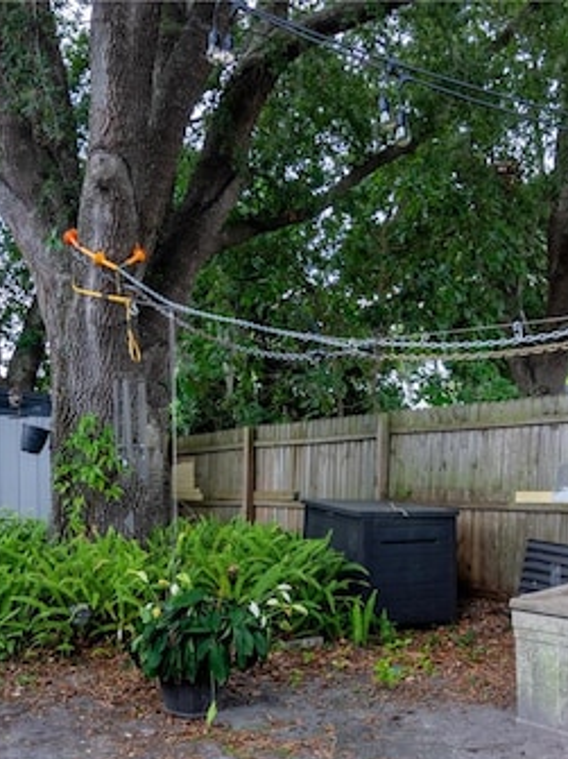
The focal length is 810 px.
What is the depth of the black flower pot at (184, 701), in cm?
383.8
